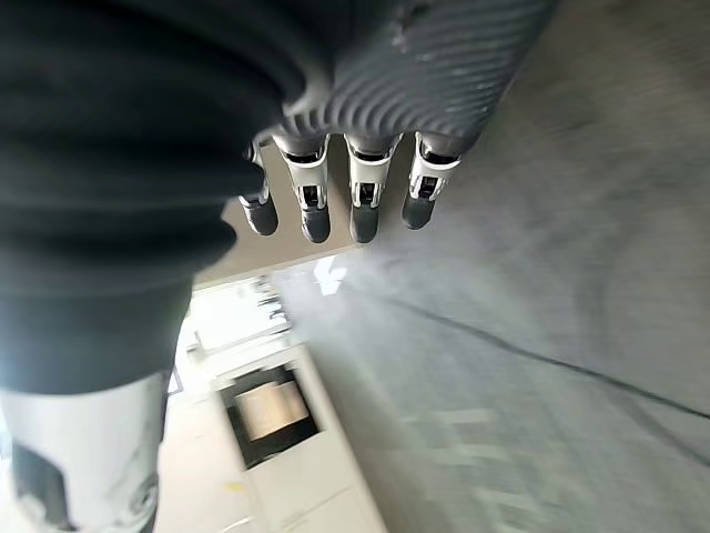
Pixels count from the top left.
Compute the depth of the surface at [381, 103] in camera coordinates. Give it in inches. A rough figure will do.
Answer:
4
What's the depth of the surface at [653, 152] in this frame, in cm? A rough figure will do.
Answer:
59
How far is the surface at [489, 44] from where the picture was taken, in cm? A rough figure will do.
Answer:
8
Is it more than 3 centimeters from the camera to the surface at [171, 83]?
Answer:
yes
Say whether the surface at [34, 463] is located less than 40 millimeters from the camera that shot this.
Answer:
no
